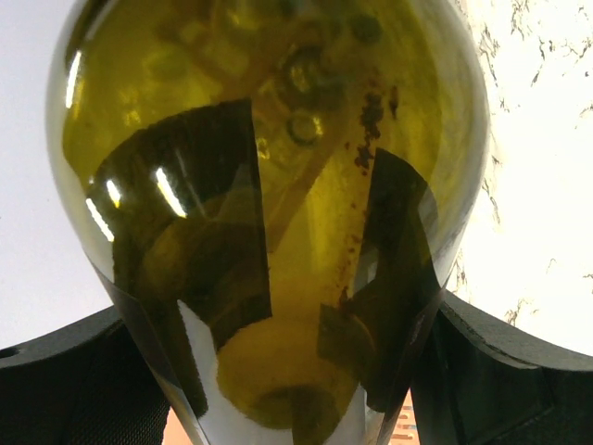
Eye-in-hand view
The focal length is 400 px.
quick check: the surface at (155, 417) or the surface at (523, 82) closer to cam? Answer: surface at (155, 417)
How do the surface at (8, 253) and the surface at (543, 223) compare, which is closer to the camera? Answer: surface at (543, 223)
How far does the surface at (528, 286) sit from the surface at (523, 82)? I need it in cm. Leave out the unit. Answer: 14.6
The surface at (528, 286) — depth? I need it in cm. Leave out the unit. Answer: 29.0
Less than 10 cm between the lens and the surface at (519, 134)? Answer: no
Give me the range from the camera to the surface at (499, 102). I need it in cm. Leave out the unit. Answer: 28.7
